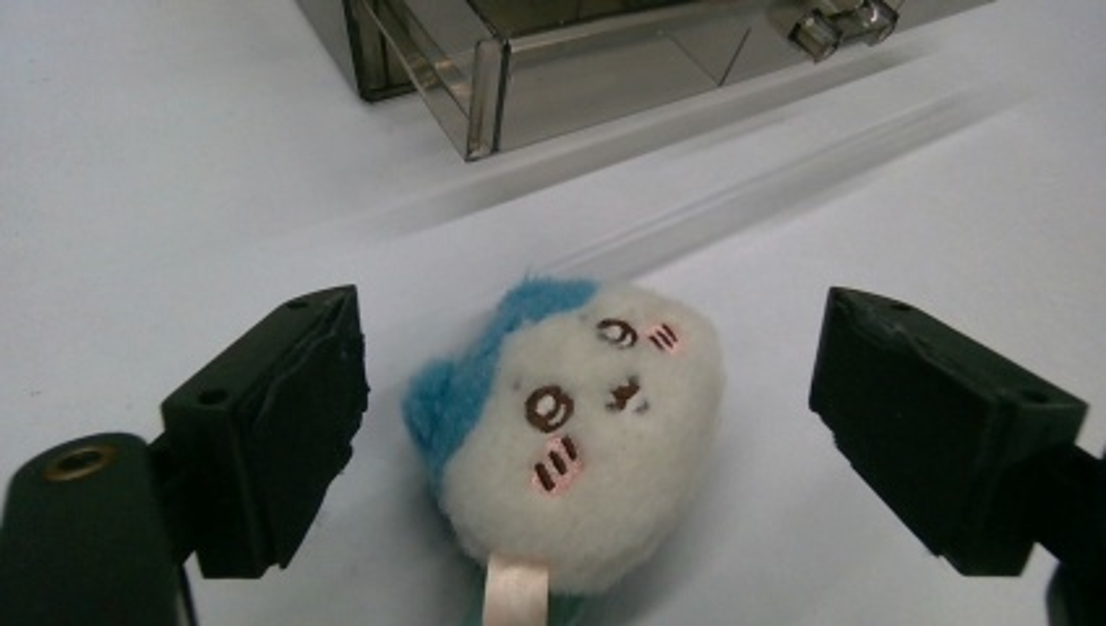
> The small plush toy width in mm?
About 61mm.
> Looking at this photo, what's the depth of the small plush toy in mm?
About 95mm.
